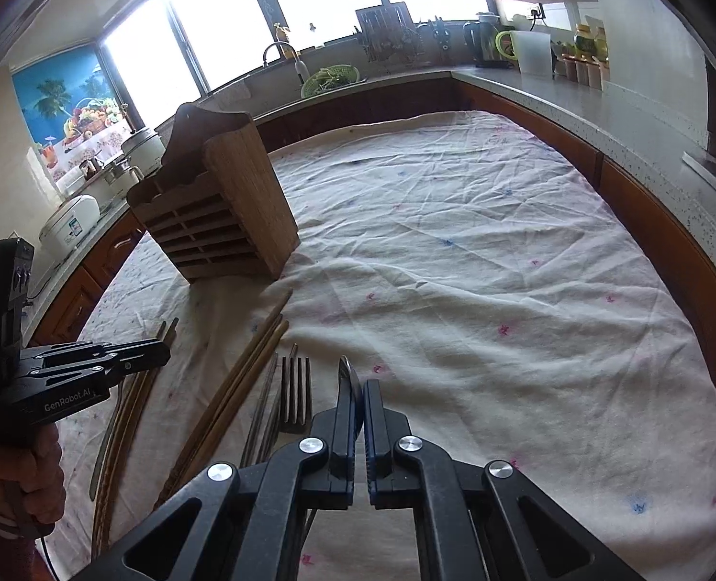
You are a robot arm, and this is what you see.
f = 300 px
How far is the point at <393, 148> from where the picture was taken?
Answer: around 42.0 cm
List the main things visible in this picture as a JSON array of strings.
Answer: ["wooden slatted holder", "chopsticks", "fork", "white patterned cloth", "black gripper", "hand", "countertop", "faucet", "windows", "colorful wall picture", "rice cooker", "green basket", "pitcher with green handle"]
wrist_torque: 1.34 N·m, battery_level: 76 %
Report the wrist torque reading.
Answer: 1.34 N·m
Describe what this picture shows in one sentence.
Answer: A black gripper reaches over a cloth-covered table in a kitchen, where chopsticks, a fork and other utensils lie near a wooden slatted holder, with another hand-held gripper at the left.
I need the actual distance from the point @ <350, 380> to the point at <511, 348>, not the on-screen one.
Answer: around 10.0 cm
